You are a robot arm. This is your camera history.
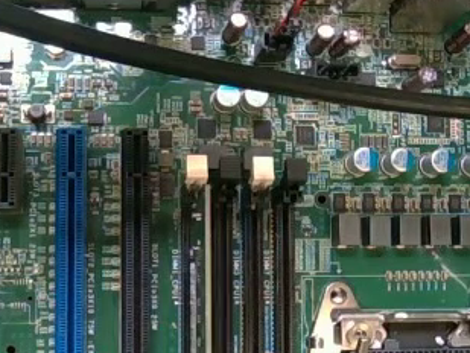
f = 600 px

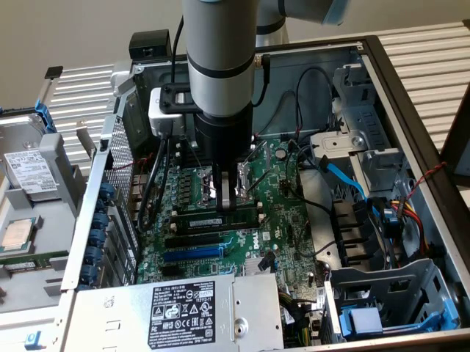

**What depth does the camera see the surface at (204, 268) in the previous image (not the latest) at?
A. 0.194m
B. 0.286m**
A

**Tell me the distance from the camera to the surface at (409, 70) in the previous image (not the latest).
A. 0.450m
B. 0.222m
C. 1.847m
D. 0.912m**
B

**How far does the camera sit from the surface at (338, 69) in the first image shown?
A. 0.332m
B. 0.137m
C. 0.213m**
C

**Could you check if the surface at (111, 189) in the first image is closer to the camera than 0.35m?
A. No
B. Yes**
B

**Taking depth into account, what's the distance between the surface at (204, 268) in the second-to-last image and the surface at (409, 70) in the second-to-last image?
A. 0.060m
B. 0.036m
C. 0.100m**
C

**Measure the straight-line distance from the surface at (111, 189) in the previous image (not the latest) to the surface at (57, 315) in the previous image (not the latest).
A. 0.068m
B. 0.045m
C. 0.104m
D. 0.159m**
B

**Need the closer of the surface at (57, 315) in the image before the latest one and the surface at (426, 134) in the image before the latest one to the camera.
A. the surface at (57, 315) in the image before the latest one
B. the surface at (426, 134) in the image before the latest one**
A

